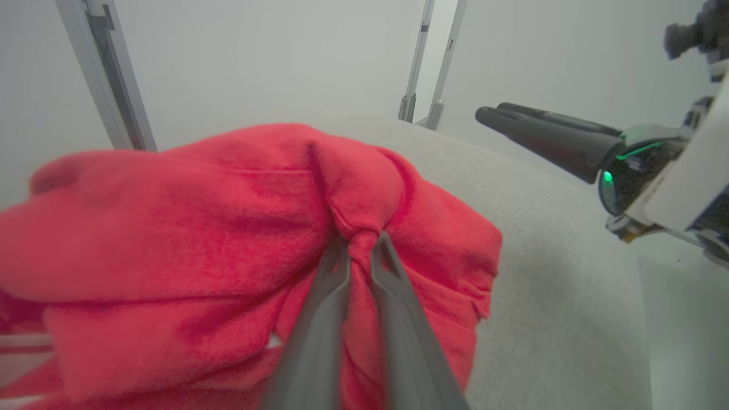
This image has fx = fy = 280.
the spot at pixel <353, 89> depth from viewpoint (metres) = 0.919
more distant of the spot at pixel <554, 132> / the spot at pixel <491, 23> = spot at pixel <491, 23>
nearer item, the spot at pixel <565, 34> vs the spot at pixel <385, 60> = spot at pixel <565, 34>
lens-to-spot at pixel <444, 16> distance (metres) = 0.996
